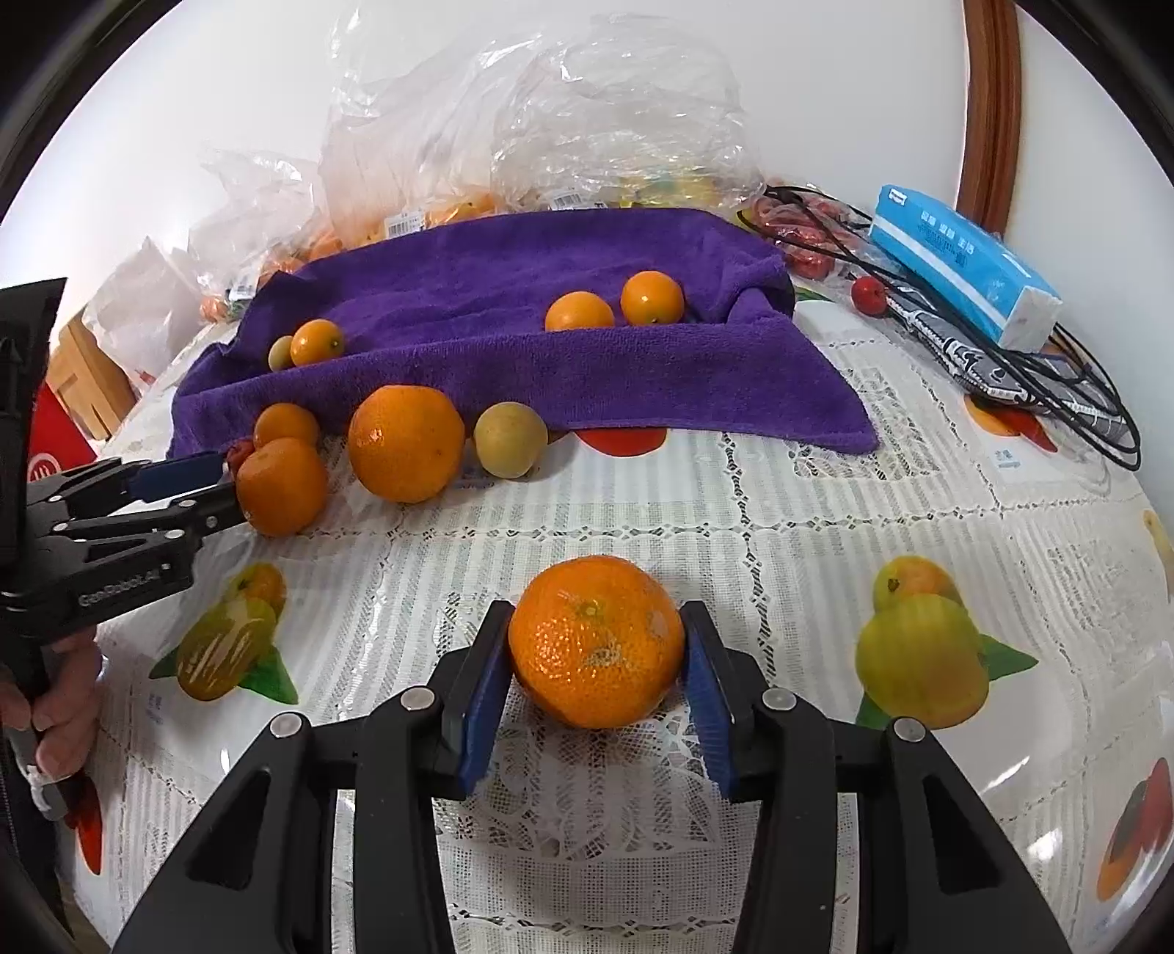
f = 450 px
Q: If this scene were split into depth-ordered layers for compositing, would the layer for the round orange citrus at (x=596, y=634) sit below the layer for the yellow fruit at (x=511, y=432)?
[A] no
[B] yes
A: [A]
Q: If the two were slid sideways, each keeping its distance from the camera, until they overlapped in the picture, which of the yellow fruit at (x=511, y=432) or the round orange citrus would be on top?
[A] the yellow fruit
[B] the round orange citrus
A: [B]
